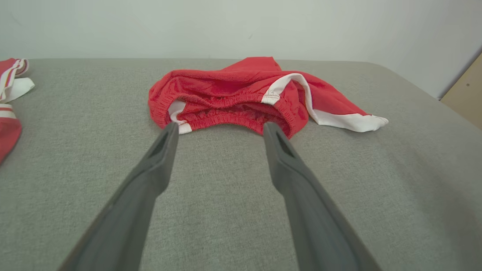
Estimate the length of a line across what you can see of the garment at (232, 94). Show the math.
Real size: about 28.1 cm
Edges: (149, 92), (348, 99)
Apparent size = sqrt((348 - 149)^2 + (99 - 92)^2) = 199 px
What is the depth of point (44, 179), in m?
0.200
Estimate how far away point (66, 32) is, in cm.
49.8
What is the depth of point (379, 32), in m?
0.762
